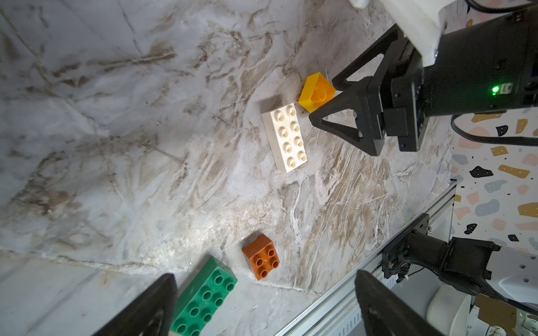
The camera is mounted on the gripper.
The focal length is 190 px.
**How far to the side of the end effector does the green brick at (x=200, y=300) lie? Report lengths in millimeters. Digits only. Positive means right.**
-62

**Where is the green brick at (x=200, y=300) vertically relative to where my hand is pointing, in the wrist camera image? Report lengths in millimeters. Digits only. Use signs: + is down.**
+93

